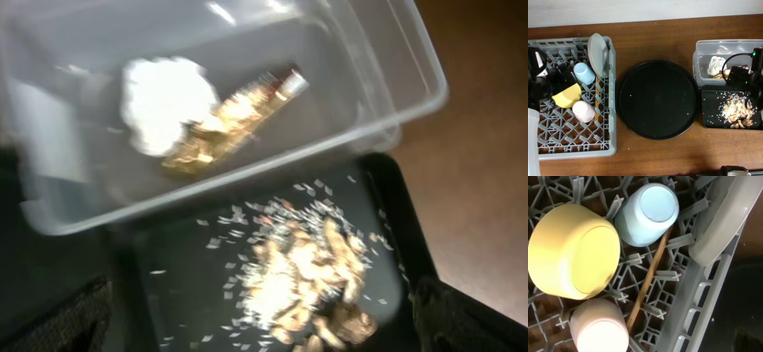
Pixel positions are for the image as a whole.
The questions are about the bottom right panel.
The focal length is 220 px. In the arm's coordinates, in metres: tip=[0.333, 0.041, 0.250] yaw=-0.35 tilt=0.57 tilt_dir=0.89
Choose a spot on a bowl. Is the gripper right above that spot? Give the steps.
Bowl: pixel (573, 250)
Where the gripper would land: (592, 300)
Gap right in the image: about -0.025 m
Gap up in the image: about 0.056 m
Image right, in the arm's axes = (cos(yaw), sin(yaw)) = (cos(-0.35), sin(-0.35)) = (0.939, -0.343)
Image up, in the arm's axes = (-sin(yaw), cos(yaw)) = (0.343, 0.939)
Move = gap right * image right + gap up * image up = -0.025 * (0.939, -0.343) + 0.056 * (0.343, 0.939) = (-0.004, 0.061) m
New position = tip + move = (0.333, 0.041) + (-0.004, 0.061) = (0.329, 0.102) m
Length of the move = sqrt((-0.004)^2 + 0.061^2) = 0.061 m
Lined up (within 0.02 m)? 0.061 >= 0.02, so no
